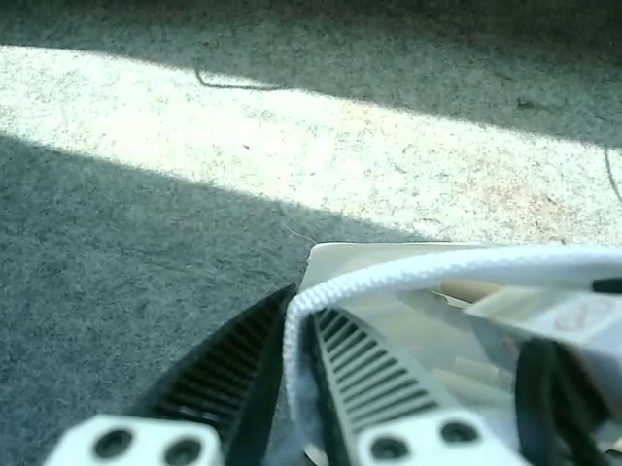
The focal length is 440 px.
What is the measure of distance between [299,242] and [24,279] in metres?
0.19

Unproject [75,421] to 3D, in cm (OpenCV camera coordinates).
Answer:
(-15.0, 12.0, 28.0)

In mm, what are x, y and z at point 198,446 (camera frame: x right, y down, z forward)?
(-19, 36, 74)

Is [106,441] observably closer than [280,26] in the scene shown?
Yes

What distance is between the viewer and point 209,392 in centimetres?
9.1

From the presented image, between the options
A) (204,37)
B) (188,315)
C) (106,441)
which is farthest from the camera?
(204,37)

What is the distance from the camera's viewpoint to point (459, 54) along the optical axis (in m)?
0.33

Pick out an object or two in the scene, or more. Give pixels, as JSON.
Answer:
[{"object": "pouch", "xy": [428, 331]}, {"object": "eraser", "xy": [549, 311]}]

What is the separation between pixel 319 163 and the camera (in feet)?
1.02

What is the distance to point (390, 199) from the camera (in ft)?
1.00

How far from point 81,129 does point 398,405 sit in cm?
31.7

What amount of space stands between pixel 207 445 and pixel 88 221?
27.3 cm

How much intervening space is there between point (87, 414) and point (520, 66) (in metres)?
0.39

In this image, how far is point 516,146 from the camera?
31.4 centimetres

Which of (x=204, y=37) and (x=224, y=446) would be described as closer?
(x=224, y=446)

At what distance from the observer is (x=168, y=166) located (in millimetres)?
313

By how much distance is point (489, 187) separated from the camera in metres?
0.31

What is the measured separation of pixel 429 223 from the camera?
0.994 feet
